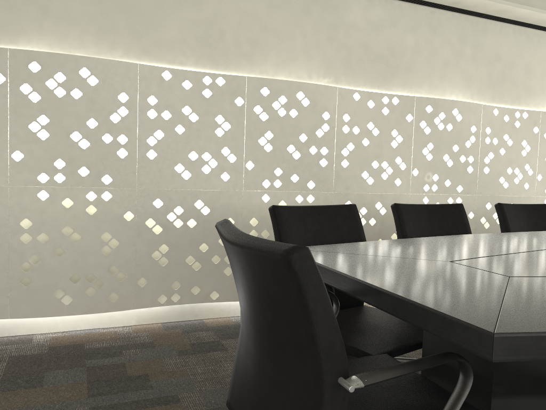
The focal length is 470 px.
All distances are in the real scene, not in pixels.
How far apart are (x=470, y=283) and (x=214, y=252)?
74.7 inches

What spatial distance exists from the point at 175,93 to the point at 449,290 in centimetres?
202

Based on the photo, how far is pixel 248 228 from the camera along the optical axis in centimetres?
277

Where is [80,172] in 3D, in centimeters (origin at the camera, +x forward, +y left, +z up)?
(245, 100, 17)

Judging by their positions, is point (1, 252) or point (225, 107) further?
point (225, 107)

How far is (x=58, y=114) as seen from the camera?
233cm

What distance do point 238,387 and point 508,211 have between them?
1.86 meters

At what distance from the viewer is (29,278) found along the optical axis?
2.40 metres

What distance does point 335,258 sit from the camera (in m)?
1.19

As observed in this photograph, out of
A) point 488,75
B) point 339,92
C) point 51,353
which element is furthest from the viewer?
point 488,75

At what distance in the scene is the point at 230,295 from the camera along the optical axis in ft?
9.06

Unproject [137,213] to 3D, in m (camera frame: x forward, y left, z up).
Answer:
(2.52, 0.72, -0.05)

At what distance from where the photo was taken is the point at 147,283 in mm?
2568

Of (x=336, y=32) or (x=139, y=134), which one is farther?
(x=336, y=32)

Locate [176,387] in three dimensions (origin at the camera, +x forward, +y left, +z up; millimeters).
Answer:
(1882, 383, -727)

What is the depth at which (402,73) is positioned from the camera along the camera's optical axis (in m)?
3.17

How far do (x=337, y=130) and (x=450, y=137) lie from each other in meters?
0.90

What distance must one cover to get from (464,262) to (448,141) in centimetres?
229

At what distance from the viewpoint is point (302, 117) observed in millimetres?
2837

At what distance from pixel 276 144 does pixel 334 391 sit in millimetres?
2150

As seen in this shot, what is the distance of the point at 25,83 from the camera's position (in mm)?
2266

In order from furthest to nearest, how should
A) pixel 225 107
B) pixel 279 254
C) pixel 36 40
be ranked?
pixel 225 107 → pixel 36 40 → pixel 279 254

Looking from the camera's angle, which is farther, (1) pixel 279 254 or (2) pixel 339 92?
(2) pixel 339 92
